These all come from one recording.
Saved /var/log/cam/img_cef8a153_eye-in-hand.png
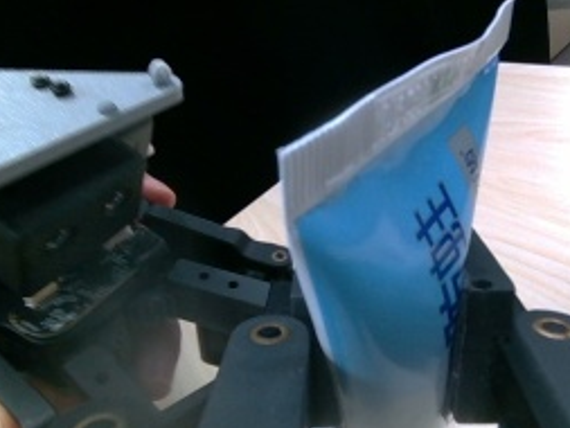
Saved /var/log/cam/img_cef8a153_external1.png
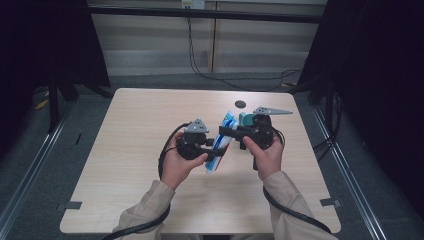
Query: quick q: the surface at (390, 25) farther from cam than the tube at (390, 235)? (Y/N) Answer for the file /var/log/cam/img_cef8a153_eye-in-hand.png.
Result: Y
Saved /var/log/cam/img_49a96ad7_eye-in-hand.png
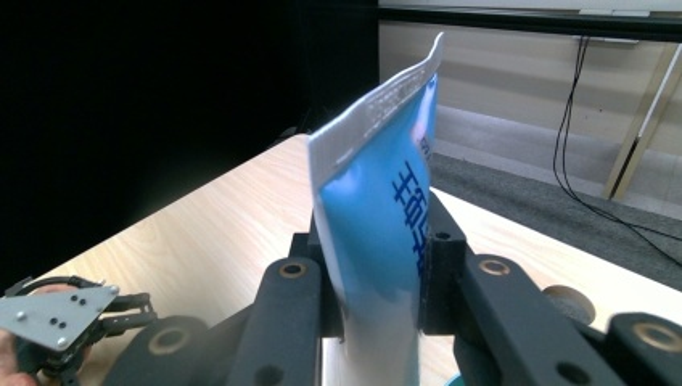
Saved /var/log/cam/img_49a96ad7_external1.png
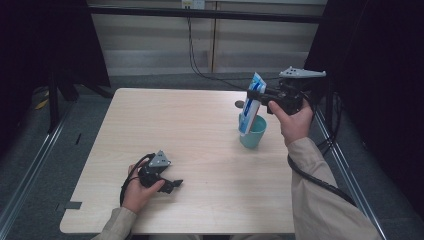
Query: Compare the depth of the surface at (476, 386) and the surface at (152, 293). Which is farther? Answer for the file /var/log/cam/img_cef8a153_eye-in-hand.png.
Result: the surface at (152, 293)
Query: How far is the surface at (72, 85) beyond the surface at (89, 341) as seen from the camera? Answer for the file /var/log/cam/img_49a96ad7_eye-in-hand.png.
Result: 53.6 centimeters
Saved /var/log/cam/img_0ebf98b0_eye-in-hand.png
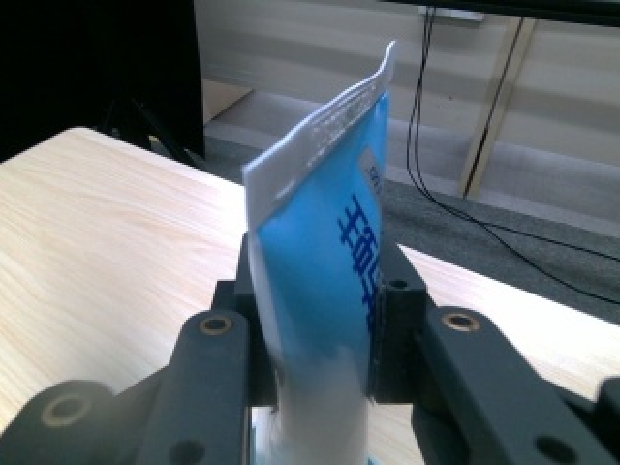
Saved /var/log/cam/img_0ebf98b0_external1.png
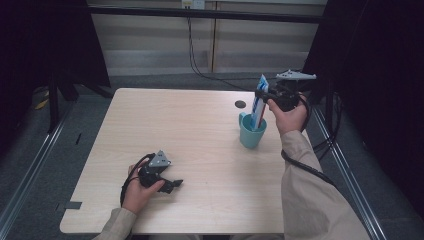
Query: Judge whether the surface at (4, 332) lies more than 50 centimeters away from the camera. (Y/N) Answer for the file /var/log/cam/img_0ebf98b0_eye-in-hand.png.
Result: N
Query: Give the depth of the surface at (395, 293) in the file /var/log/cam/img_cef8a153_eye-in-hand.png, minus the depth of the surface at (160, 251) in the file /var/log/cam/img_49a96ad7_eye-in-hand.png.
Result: -44.9 centimeters
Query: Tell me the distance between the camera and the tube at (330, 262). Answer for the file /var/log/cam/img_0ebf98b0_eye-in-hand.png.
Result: 7.0 centimeters
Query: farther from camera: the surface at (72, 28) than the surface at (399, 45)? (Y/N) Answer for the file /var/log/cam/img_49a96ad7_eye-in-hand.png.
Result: N
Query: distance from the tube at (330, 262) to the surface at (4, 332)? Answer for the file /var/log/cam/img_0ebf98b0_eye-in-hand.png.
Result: 39.4 centimeters
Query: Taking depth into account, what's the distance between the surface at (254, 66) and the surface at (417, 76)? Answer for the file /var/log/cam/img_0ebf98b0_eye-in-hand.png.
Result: 60.7 centimeters
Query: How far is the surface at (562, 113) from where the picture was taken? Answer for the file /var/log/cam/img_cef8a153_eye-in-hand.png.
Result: 42.5 centimeters
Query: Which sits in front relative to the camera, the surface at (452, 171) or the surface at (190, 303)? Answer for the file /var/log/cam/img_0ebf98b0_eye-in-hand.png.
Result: the surface at (190, 303)
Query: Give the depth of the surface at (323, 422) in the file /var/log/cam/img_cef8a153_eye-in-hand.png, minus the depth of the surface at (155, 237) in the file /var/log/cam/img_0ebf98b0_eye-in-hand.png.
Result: -35.8 centimeters
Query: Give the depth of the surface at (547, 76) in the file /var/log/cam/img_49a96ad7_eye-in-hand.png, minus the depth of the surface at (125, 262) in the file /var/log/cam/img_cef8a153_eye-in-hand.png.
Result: 109.6 centimeters
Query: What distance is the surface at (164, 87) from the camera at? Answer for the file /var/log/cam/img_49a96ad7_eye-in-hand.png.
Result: 105.1 centimeters
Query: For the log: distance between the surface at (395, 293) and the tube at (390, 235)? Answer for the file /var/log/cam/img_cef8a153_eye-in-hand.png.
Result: 0.8 centimeters
